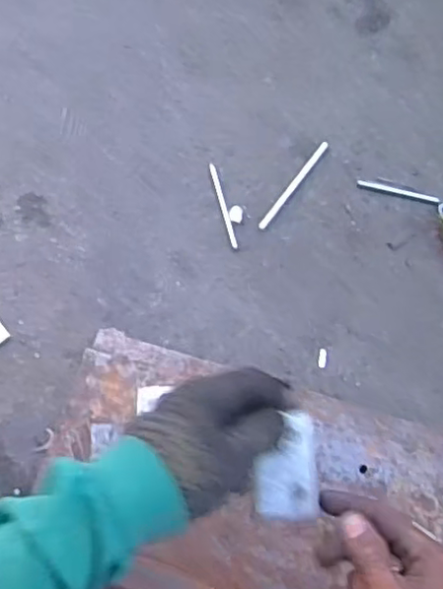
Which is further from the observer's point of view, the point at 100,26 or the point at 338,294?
the point at 100,26

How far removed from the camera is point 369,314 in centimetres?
65.0

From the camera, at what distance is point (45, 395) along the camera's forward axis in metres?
0.65

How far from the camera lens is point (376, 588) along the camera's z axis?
395 mm

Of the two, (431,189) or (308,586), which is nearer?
(308,586)

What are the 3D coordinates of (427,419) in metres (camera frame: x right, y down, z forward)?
(0.193, 0.114, 0.603)

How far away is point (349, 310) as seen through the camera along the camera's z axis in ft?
2.14

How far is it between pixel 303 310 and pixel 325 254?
0.214 feet

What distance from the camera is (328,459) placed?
57.9 centimetres

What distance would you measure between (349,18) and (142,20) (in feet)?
0.86

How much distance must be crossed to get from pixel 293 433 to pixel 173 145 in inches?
15.65

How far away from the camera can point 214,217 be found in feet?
2.26

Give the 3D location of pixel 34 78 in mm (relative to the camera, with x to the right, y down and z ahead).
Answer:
(-233, -272, 774)

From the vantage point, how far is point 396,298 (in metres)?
0.65

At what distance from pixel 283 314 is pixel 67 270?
23.7 centimetres

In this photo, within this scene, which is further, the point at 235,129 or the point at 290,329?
the point at 235,129

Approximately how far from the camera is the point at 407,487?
567 millimetres

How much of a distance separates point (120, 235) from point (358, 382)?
29.3cm

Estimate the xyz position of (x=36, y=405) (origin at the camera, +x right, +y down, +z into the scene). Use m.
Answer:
(-0.183, 0.108, 0.645)

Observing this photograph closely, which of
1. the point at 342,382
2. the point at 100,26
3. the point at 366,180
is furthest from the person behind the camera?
the point at 100,26

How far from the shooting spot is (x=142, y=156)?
2.356 ft

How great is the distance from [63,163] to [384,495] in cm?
48.5

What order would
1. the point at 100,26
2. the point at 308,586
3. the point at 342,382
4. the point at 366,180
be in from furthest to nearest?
the point at 100,26 → the point at 366,180 → the point at 342,382 → the point at 308,586
